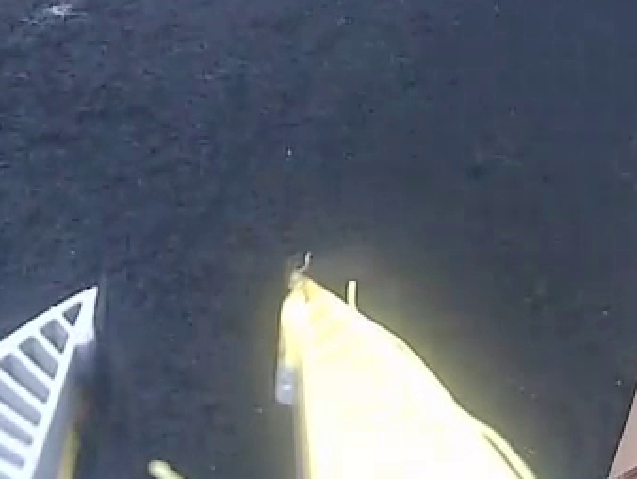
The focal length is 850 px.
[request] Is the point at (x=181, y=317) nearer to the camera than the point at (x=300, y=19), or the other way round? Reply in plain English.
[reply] The point at (x=181, y=317) is closest.
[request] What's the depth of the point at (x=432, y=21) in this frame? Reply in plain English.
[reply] I'd estimate 314mm.
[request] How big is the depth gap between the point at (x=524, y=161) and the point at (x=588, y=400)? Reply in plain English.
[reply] 42mm farther.
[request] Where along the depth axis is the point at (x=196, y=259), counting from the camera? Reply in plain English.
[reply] Roughly 226mm.
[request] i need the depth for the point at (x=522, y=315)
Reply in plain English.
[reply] Its depth is about 257mm.
